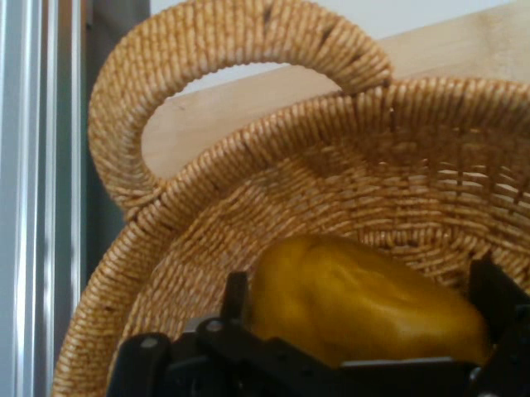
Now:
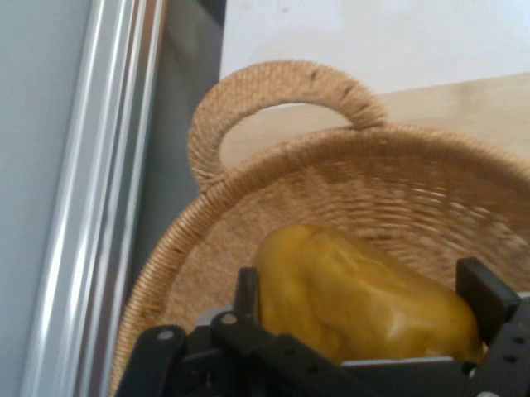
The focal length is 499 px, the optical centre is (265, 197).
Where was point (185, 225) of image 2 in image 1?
[113, 271]
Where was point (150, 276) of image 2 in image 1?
[73, 352]
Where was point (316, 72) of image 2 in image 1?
[271, 7]
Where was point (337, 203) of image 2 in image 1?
[332, 202]
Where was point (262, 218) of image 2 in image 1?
[229, 238]
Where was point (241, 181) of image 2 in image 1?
[186, 195]
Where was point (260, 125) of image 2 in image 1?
[213, 107]
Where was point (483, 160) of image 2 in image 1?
out of view
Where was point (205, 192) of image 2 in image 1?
[136, 218]
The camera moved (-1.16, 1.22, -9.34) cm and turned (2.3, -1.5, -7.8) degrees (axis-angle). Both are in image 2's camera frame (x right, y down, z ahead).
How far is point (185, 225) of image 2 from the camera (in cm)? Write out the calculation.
Same point in image 1: (113, 271)
Lens distortion: small
Without the rotation = (113, 271) rotated by (-2.3, 1.5, 7.8) degrees = (116, 270)
Disparity in x = 116 - 185 = -69 px
Pixels from centre = 116 - 265 = -149 px
Depth = (focal length · move right - pixels from centre · move ahead) / disparity = (499 · (-1.16) - (-149) · (-9.34)) / (-69) = (-578.84 - 1391.66) / (-69) = -1970.5 / (-69) = 28.6 cm
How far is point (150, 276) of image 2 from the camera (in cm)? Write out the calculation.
Same point in image 1: (73, 352)
Lens distortion: small
Without the rotation = (73, 352) rotated by (-2.3, 1.5, 7.8) degrees = (65, 346)
Disparity in x = 65 - 150 = -85 px
Pixels from centre = 65 - 265 = -200 px
Depth = (focal length · move right - pixels from centre · move ahead) / disparity = (499 · (-1.16) - (-200) · (-9.34)) / (-85) = (-578.84 - 1868) / (-85) = -2446.84 / (-85) = 28.8 cm
